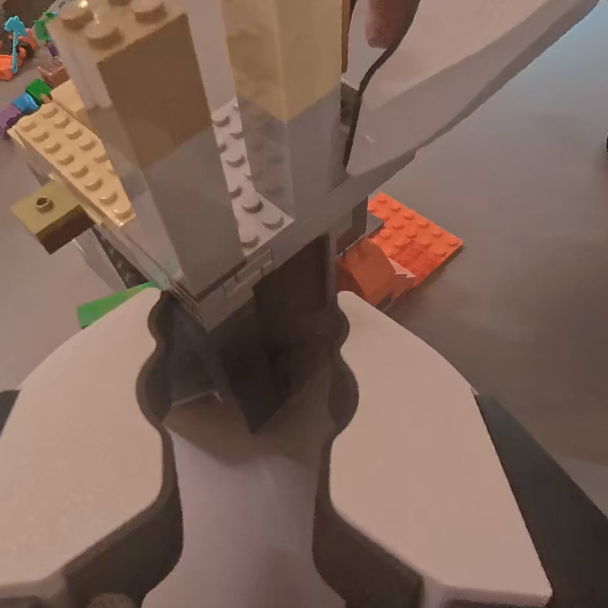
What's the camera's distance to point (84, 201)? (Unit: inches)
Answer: 5.7
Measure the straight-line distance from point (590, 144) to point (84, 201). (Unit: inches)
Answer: 9.7
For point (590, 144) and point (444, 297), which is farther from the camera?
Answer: point (590, 144)
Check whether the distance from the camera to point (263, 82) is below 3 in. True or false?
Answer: false
